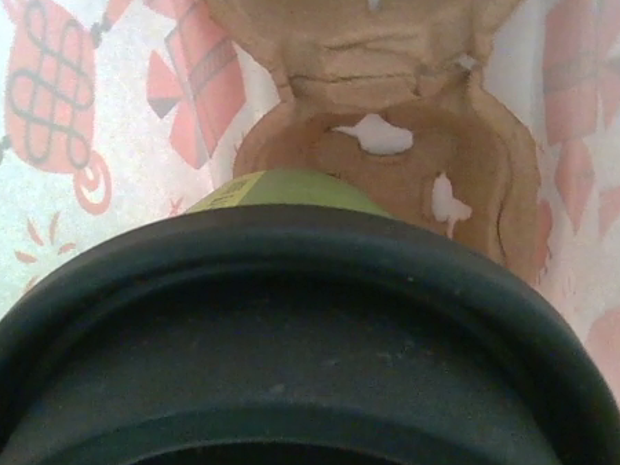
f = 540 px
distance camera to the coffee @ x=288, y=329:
6 cm
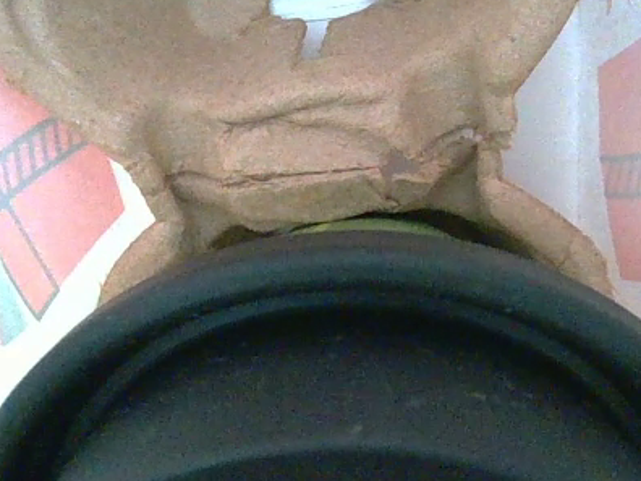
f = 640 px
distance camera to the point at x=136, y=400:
6 cm
